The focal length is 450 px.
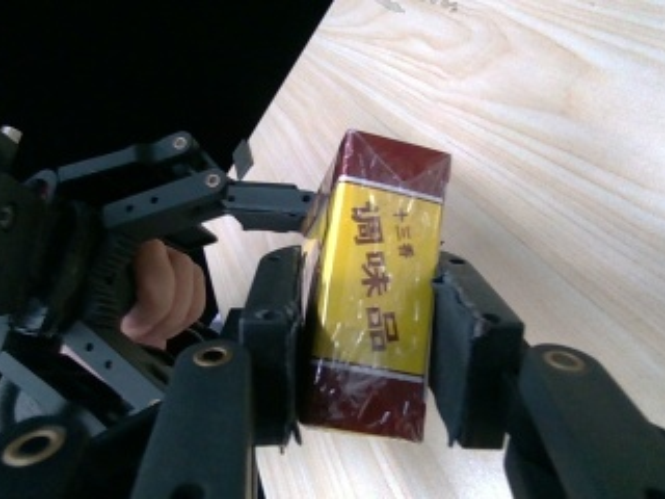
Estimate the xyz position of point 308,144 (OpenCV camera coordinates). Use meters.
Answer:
(-0.018, -0.077, 0.333)

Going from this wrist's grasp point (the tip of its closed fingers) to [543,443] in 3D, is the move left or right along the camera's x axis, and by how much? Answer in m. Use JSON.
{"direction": "right", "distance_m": 0.022}

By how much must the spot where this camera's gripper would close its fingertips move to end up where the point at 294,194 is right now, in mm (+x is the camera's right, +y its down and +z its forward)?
(-18, -26, 43)

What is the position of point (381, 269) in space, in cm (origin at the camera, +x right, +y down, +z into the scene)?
(1.0, 0.4, 9.1)

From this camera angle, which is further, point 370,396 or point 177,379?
point 370,396

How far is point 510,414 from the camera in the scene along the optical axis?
71 millimetres

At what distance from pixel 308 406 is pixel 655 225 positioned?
12.9 centimetres

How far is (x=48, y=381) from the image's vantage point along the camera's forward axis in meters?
0.150

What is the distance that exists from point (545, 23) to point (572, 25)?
0.014m

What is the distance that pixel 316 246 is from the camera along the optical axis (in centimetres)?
10.2

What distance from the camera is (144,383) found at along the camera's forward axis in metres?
0.147

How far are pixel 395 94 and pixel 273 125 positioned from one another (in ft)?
0.487

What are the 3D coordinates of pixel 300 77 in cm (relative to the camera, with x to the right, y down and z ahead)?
(-2.7, -14.4, 37.8)

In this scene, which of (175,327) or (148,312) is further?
(175,327)

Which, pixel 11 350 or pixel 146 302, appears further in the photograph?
pixel 146 302

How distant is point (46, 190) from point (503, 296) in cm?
18.2

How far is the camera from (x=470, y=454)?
0.550 feet

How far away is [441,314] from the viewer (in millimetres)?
87

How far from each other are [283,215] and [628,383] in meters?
0.119

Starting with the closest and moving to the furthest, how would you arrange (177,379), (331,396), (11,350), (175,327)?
(177,379) < (331,396) < (11,350) < (175,327)

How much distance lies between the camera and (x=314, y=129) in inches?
13.08

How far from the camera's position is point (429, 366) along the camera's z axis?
0.089m

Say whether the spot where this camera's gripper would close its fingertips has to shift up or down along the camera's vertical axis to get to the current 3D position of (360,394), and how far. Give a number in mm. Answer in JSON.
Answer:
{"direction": "down", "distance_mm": 20}

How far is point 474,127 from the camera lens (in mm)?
216

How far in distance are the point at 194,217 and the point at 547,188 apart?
0.447 ft

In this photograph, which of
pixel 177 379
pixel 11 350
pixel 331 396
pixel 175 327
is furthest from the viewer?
pixel 175 327

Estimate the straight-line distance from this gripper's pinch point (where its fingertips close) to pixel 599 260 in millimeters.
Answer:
96
